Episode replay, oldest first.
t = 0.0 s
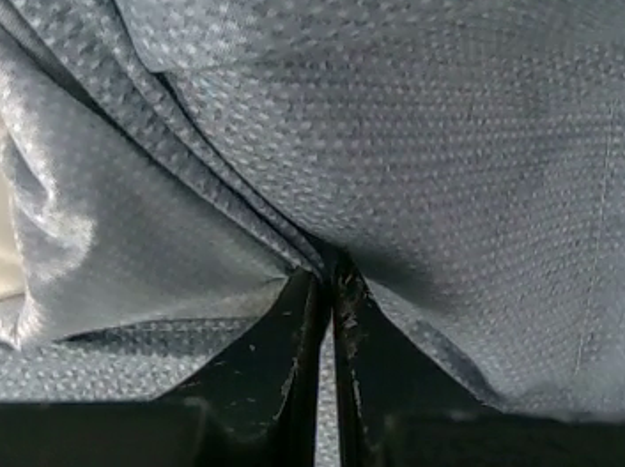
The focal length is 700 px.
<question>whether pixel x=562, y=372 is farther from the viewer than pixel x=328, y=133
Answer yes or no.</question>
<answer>yes</answer>
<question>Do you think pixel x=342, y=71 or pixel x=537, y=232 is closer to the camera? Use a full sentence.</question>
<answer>Between pixel x=342, y=71 and pixel x=537, y=232, the one more in the foreground is pixel x=342, y=71.</answer>
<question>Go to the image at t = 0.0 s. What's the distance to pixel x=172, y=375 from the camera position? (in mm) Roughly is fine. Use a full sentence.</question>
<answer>Pixel x=172, y=375 sits 181 millimetres from the camera.</answer>
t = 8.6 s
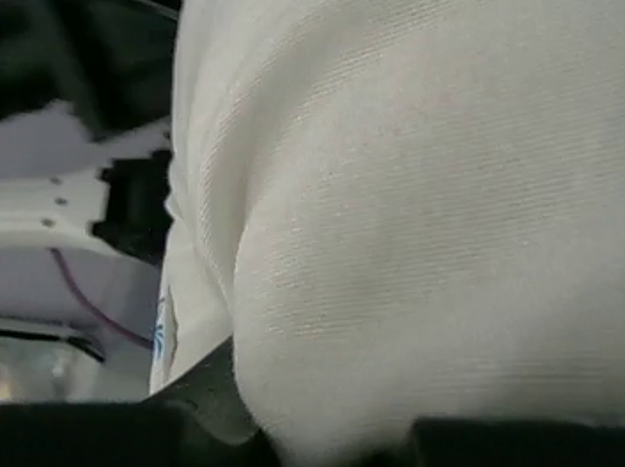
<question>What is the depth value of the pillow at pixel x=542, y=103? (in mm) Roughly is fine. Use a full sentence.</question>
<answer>Judging by eye, the pillow at pixel x=542, y=103 is 67 millimetres from the camera.</answer>
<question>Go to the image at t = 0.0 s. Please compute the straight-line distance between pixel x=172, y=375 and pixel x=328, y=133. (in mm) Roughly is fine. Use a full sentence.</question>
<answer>The 3D distance between pixel x=172, y=375 and pixel x=328, y=133 comes to 89 millimetres.</answer>
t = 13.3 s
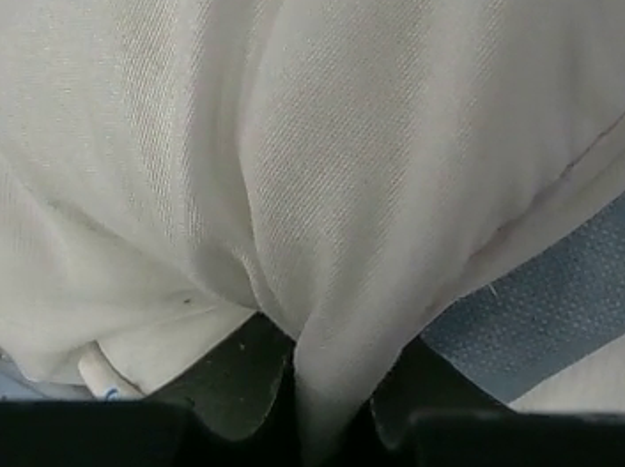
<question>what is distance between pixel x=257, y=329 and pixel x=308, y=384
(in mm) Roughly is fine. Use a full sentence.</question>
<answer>distance from pixel x=257, y=329 to pixel x=308, y=384 is roughly 22 millimetres</answer>
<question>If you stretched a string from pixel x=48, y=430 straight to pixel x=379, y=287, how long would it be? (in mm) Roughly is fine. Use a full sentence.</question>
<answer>distance from pixel x=48, y=430 to pixel x=379, y=287 is roughly 58 millimetres</answer>
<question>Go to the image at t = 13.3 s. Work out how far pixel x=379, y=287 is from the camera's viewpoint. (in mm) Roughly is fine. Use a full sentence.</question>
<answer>Looking through the camera, pixel x=379, y=287 is about 89 millimetres away.</answer>
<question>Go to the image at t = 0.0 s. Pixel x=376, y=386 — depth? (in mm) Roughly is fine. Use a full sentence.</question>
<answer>The image puts pixel x=376, y=386 at a depth of 84 millimetres.</answer>
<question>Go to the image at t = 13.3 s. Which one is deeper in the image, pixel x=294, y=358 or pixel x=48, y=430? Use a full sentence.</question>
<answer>Comparing pixel x=294, y=358 and pixel x=48, y=430, the more distant object is pixel x=294, y=358.</answer>
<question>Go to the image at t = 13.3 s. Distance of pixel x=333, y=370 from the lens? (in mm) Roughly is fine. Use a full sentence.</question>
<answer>Pixel x=333, y=370 is at a depth of 87 millimetres.</answer>
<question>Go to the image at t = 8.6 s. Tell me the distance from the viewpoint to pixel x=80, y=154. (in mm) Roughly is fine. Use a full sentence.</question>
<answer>The camera's distance to pixel x=80, y=154 comes out to 860 millimetres.</answer>
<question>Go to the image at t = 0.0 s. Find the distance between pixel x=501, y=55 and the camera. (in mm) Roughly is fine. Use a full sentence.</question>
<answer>The depth of pixel x=501, y=55 is 128 millimetres.</answer>
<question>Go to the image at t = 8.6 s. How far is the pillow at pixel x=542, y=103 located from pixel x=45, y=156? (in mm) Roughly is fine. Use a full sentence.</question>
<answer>The real-world distance between the pillow at pixel x=542, y=103 and pixel x=45, y=156 is approximately 849 millimetres.</answer>
